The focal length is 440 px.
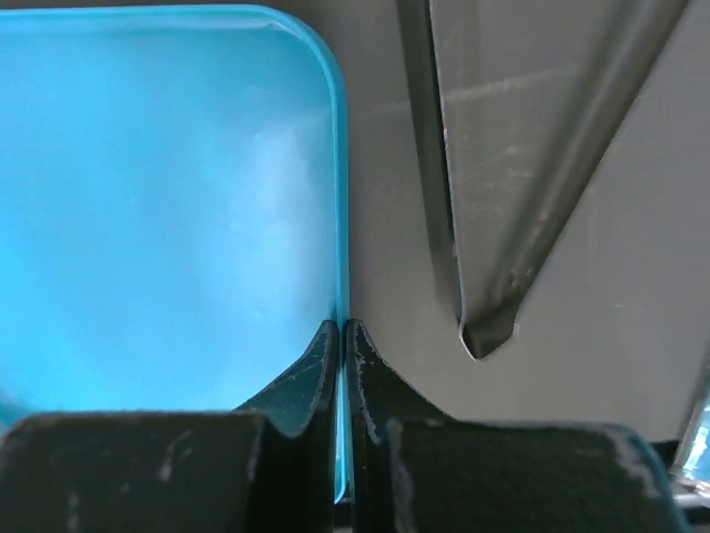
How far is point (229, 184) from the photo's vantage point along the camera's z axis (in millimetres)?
164

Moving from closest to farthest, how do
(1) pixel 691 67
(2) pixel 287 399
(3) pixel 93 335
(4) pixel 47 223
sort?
(2) pixel 287 399 → (1) pixel 691 67 → (4) pixel 47 223 → (3) pixel 93 335

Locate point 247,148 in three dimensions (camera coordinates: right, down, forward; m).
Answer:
(-0.039, -0.044, 0.158)

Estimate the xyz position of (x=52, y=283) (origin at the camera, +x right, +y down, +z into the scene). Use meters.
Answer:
(-0.131, 0.006, 0.186)

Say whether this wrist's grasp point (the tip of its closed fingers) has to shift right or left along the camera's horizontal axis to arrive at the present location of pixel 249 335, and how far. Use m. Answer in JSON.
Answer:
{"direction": "left", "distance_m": 0.043}

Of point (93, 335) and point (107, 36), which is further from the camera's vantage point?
point (93, 335)

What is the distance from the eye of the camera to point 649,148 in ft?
0.505

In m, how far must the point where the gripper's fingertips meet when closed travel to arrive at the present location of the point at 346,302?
0.033

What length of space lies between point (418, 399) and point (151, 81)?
0.140 meters

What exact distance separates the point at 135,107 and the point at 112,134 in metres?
0.014

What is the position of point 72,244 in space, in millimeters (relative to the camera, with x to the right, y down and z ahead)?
(-116, -10, 178)

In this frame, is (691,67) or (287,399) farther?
(691,67)

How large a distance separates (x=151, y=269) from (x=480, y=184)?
13.7 centimetres

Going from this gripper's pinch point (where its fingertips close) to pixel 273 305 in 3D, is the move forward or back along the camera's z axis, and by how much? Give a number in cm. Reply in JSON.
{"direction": "forward", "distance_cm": 3.6}

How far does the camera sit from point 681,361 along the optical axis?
0.192 metres

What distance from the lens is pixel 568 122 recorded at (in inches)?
5.98

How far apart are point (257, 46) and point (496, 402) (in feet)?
0.599

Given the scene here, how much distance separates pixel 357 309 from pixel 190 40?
0.388 ft

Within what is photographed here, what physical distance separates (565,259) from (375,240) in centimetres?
7.7

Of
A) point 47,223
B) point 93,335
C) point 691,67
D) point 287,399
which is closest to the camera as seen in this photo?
point 287,399

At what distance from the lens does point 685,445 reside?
0.699 ft

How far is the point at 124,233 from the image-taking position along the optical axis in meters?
0.174

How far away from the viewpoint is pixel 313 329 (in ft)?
0.618

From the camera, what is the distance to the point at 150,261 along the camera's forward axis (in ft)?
0.586

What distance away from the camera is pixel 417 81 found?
0.149 metres

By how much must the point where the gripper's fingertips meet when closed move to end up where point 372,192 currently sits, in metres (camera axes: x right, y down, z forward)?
(0.010, -0.050, 0.017)

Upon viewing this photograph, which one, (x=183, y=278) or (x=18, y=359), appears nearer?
(x=183, y=278)
